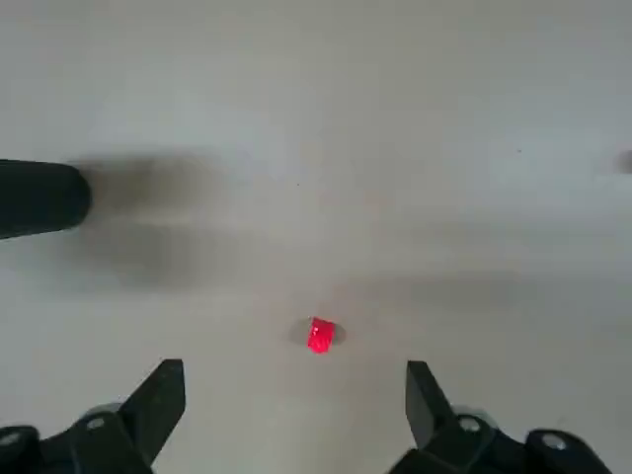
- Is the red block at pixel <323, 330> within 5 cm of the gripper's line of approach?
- No.
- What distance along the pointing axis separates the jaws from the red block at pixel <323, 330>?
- 0.382 m.
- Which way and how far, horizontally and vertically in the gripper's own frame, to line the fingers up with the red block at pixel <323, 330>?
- Right: 0.010 m, down: 0.125 m.
